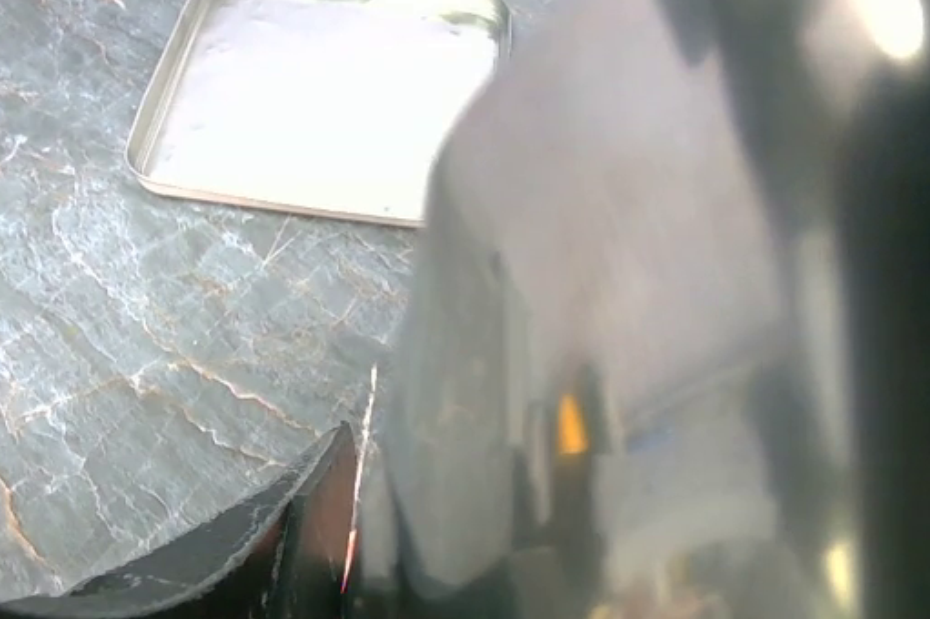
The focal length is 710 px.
Input: What's the distance between the gripper's fingertips and the tray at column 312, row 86?
Output: Around 308 millimeters
